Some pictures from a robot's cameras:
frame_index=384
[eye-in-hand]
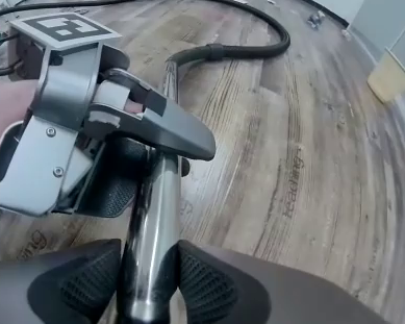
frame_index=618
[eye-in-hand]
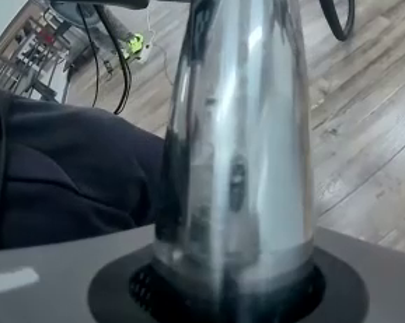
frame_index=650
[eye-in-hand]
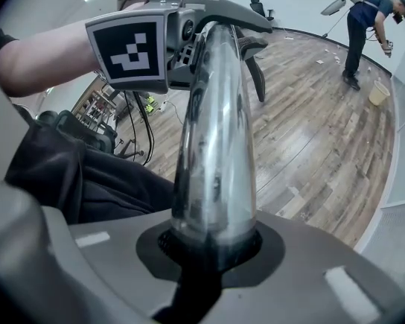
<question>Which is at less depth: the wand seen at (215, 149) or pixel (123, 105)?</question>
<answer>wand seen at (215, 149)</answer>
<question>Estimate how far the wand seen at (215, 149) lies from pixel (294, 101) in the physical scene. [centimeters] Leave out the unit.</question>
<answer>137.0</answer>
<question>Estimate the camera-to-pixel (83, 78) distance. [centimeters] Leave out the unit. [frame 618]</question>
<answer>224.8</answer>
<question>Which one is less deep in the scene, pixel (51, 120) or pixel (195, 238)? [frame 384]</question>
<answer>pixel (51, 120)</answer>
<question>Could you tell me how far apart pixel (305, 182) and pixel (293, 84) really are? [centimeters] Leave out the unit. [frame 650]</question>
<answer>116.4</answer>
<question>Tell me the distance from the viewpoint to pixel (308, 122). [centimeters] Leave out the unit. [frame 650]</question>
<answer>72.8</answer>
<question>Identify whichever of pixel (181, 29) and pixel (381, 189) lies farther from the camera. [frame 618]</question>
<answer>pixel (181, 29)</answer>
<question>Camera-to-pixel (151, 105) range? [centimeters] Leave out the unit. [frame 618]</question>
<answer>139.1</answer>
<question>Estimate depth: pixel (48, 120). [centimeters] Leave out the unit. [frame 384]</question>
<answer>5.4</answer>
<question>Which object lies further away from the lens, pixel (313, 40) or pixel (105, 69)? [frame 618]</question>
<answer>pixel (105, 69)</answer>
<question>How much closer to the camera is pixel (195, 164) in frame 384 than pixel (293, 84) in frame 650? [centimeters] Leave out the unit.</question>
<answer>63.0</answer>
